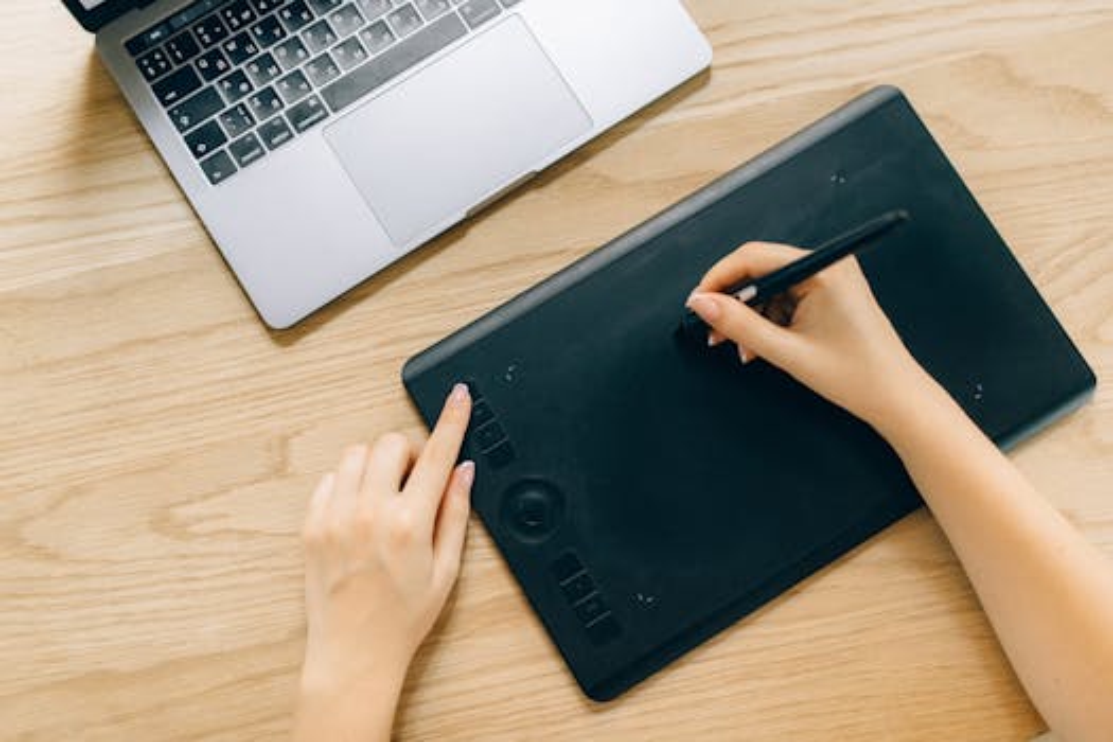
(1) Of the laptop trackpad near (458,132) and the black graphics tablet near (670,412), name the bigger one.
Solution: The black graphics tablet.
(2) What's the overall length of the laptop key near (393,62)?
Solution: 9.1 cm.
